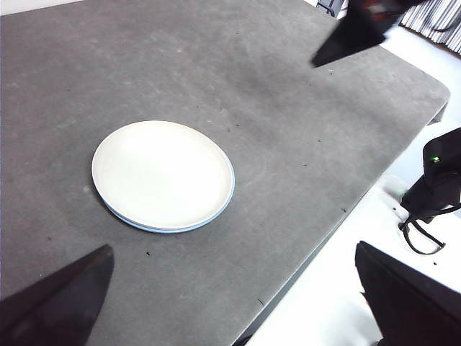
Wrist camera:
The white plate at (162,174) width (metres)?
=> Somewhere near 0.211 metres.
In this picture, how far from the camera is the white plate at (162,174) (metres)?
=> Somewhere near 0.509 metres.
